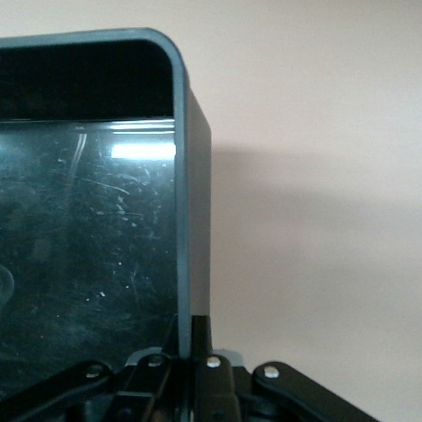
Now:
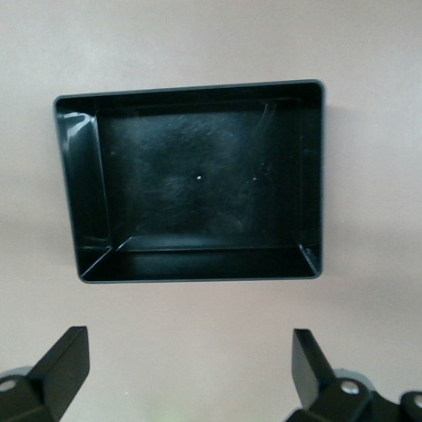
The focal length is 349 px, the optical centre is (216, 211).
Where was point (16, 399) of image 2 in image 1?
on the gripper
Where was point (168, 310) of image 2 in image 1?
out of view
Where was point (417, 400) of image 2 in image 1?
on the gripper
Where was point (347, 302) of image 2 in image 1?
out of view
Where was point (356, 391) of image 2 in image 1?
on the gripper
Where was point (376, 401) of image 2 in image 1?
on the gripper
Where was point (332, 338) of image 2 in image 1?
out of view
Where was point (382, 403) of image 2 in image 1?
on the gripper
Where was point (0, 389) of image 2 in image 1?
on the gripper
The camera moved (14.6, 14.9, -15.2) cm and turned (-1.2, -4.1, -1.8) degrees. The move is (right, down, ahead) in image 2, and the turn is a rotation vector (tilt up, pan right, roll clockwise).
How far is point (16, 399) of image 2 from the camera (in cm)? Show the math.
In image 1: it moves with the camera, so can't triangulate
Estimated depth ≈ 10.1 cm
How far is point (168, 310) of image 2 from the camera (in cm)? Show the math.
In image 1: out of view, so can't triangulate
Estimated depth ≈ 57.4 cm
